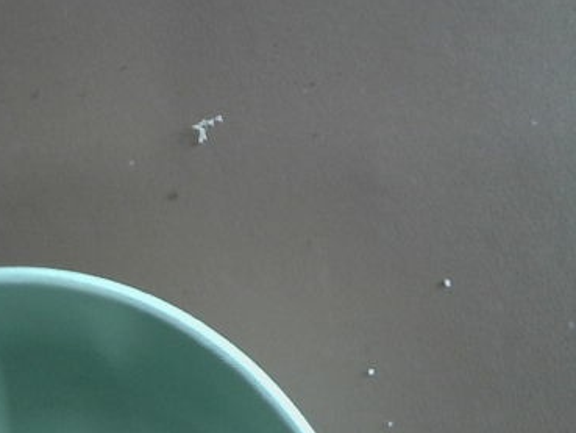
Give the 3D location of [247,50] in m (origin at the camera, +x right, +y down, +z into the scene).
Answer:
(-0.011, -0.044, 0.189)

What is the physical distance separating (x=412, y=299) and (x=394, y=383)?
0.070ft

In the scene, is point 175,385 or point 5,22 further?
point 5,22

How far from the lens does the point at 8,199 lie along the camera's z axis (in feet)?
0.624

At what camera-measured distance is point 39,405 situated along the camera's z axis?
0.578ft

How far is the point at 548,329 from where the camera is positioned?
0.592 ft

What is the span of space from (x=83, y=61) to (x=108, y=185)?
0.114 feet

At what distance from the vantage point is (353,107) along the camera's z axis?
7.33 inches

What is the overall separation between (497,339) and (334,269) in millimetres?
42

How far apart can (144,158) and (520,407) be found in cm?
11.2

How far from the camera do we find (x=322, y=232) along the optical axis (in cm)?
18.5

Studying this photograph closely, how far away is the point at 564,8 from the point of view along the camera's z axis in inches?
7.26

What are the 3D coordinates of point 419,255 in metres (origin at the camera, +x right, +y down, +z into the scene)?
(0.032, 0.010, 0.183)

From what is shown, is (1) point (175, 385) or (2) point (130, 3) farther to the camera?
(2) point (130, 3)

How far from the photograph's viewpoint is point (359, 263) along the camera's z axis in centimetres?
18.4

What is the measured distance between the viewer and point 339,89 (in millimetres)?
187

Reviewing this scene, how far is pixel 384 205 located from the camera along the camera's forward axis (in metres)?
0.184

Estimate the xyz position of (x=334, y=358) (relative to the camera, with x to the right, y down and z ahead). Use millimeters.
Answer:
(12, 35, 183)

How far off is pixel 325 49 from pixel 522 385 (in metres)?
0.096

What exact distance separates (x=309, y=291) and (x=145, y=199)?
0.049 m
